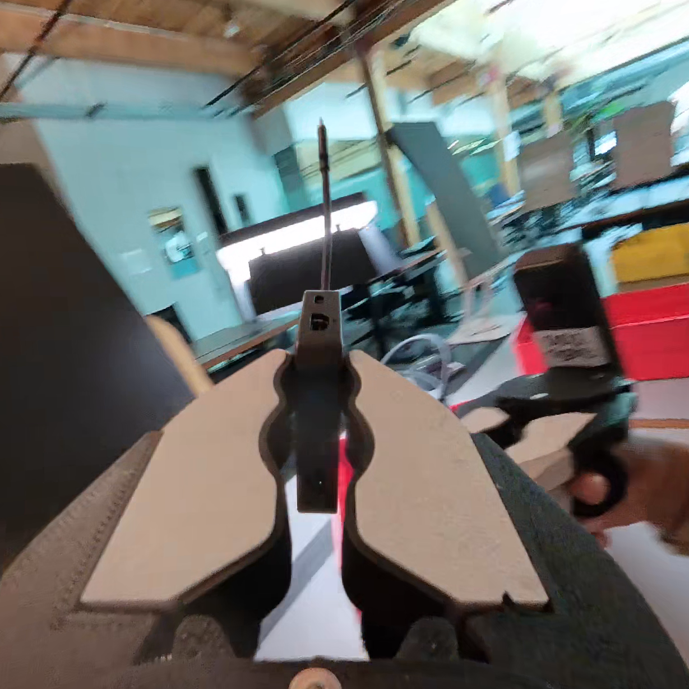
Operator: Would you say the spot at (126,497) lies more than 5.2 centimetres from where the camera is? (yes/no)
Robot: Yes
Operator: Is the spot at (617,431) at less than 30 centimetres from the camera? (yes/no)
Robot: Yes
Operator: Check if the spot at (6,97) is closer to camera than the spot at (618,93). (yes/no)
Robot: Yes
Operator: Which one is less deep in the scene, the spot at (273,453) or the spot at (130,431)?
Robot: The spot at (273,453)
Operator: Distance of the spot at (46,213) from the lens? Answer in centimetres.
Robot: 52.5 centimetres
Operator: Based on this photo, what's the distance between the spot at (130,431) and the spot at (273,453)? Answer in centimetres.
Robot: 43.2 centimetres
